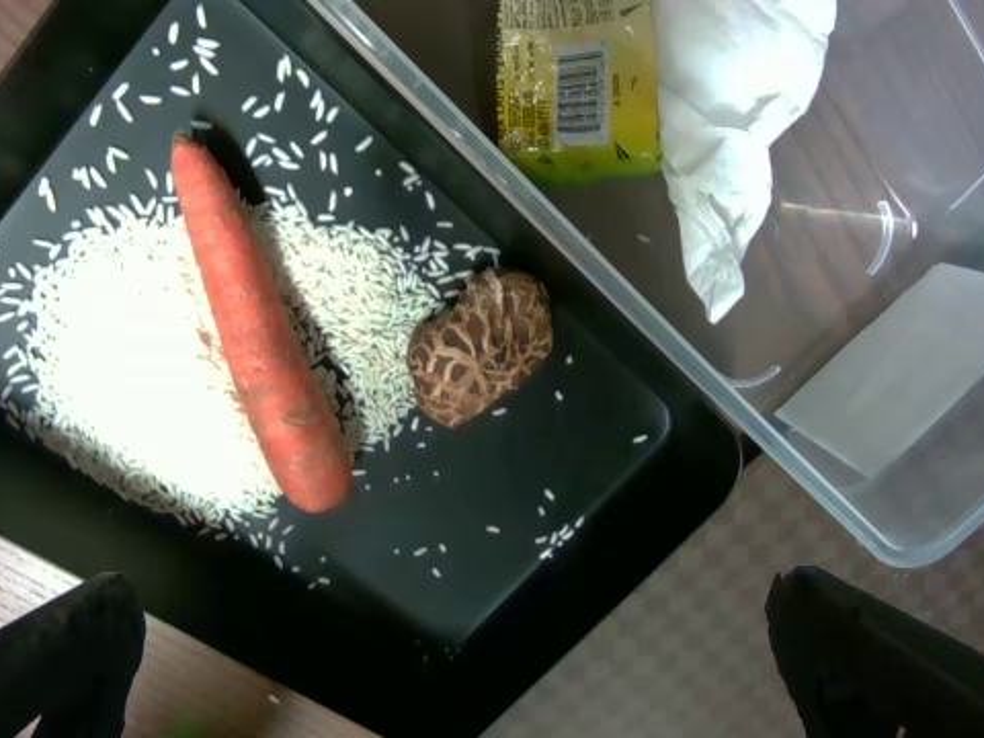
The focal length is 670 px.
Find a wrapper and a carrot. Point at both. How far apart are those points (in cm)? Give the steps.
Wrapper: at (577, 85), depth ≈ 20.9 cm
Carrot: at (259, 331), depth ≈ 22.1 cm
Difference across the image ≈ 12.9 cm
Depth difference = 22.1 − 20.9 = 1.2 cm
Distance = √(difference across the image² + depth difference²) = √(12.9² + 1.2²) = 13.0 cm
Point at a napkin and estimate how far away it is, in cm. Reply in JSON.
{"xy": [730, 103], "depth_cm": 22.6}
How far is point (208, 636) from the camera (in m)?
0.241
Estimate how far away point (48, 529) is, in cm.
22.6
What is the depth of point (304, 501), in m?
0.243
